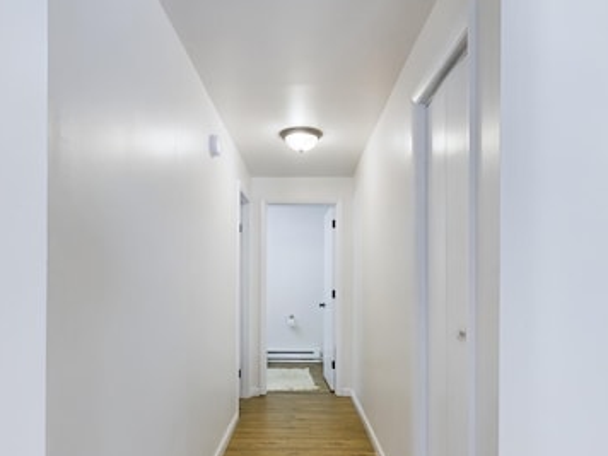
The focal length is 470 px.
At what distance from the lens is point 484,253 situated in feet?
4.56

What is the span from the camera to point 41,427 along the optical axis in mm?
1028

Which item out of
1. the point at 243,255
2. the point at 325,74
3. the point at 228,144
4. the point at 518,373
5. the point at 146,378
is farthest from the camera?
the point at 243,255

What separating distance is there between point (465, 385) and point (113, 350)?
1.17 m

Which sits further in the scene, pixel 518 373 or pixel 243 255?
pixel 243 255

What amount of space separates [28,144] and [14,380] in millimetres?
549

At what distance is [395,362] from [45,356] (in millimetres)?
2045

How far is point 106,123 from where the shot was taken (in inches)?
55.9

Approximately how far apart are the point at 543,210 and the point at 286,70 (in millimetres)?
1708

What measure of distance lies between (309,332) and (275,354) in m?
0.65

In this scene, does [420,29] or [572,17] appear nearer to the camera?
[572,17]

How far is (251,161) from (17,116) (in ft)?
11.2

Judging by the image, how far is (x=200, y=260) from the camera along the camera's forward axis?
2.67 meters

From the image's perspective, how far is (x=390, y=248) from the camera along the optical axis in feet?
9.56

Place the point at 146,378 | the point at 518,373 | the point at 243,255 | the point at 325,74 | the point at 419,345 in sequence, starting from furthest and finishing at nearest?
the point at 243,255 > the point at 325,74 > the point at 419,345 > the point at 146,378 > the point at 518,373

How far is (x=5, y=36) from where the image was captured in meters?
1.14

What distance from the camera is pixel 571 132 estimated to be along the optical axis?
1321mm

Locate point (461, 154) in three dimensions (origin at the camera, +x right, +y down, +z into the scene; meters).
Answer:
(0.57, -0.25, 1.76)

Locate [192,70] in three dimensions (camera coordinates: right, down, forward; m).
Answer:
(-0.58, -0.78, 2.52)

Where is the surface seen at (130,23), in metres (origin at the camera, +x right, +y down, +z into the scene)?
(-0.58, -0.67, 1.66)

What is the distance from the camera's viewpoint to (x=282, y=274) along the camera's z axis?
24.5 feet

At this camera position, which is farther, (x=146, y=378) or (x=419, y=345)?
(x=419, y=345)

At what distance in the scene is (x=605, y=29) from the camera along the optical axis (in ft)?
4.45
